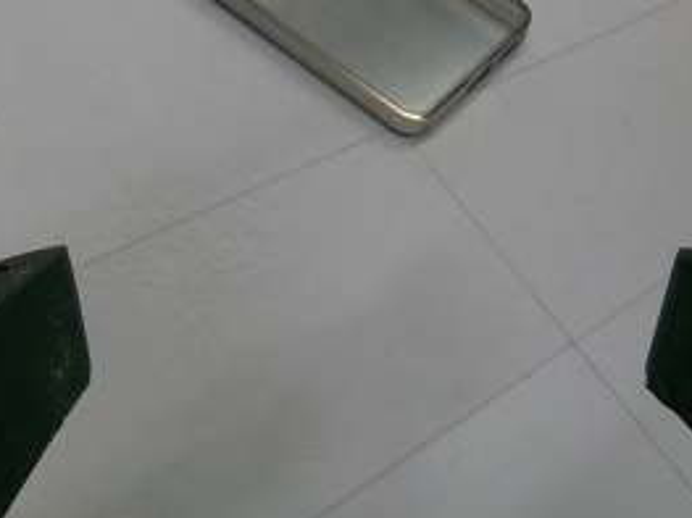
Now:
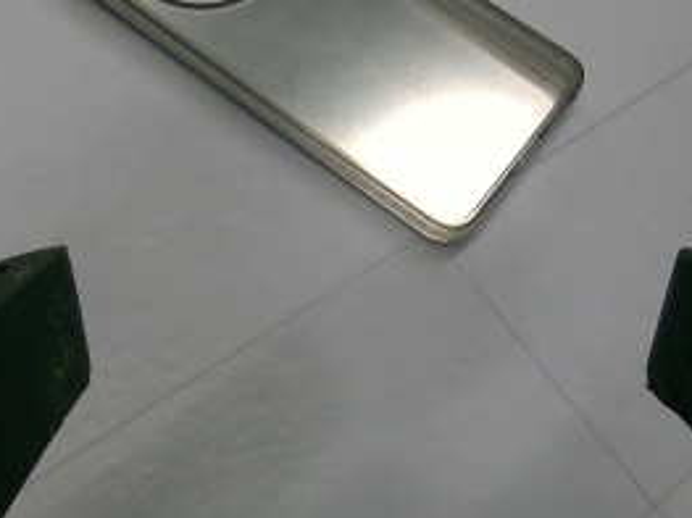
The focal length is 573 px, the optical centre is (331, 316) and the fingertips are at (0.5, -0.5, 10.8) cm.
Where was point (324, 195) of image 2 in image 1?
[305, 86]
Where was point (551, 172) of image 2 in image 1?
[501, 92]
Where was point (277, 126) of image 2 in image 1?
[267, 30]
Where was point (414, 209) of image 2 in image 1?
[382, 95]
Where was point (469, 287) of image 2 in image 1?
[426, 168]
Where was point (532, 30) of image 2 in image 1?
out of view
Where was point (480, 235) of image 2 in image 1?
[438, 133]
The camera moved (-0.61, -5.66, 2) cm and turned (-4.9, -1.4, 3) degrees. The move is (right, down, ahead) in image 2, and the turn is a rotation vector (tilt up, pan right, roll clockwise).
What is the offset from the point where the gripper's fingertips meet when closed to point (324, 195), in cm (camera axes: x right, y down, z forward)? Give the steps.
Match in image 1: (305, 86)
Lens distortion: small
Without the rotation = (305, 86) rotated by (4.9, 1.4, -3) degrees = (305, 29)
Disparity in y = 29 - 195 = -166 px
Pixels from centre = 29 - 316 = -287 px
Depth = (focal length × move down - pixels from centre × move ahead) / disparity = (573 × (-5.66) - (-287) × 2) / (-166) = (-3243.18 - (-574)) / (-166) = -2669.18 / (-166) = 16.1 cm
Right of the camera = (x - centre x) × depth / focal length = (324 - 331) × 16.1 / 573 = -0.2 cm
Down from the camera = (y - centre y) × depth / focal length = (195 - 316) × 16.1 / 573 = -3.4 cm
Offset = (right, down, depth) - fingertips = (-0.2, -3.4, 16.1) - (0.5, -0.5, 10.8) = (-0.7, -2.9, 5.3) cm
Between the fingers? no
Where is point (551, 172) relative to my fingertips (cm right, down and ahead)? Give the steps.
Match in image 1: (501, 92)
Lens distortion: small
Without the rotation = (501, 92) rotated by (4.9, 1.4, -3) degrees = (509, 22)
Disparity in y = 22 - 172 = -150 px
Pixels from centre = 22 - 316 = -294 px
Depth = (focal length × move down - pixels from centre × move ahead) / disparity = (573 × (-5.66) - (-294) × 2) / (-150) = (-3243.18 - (-588)) / (-150) = -2655.18 / (-150) = 17.7 cm
Right of the camera = (x - centre x) × depth / focal length = (551 - 331) × 17.7 / 573 = 6.8 cm
Down from the camera = (y - centre y) × depth / focal length = (172 - 316) × 17.7 / 573 = -4.4 cm
Offset = (right, down, depth) - fingertips = (6.8, -4.4, 17.7) - (0.5, -0.5, 10.8) = (6.3, -3.9, 6.9) cm
Between the fingers? no
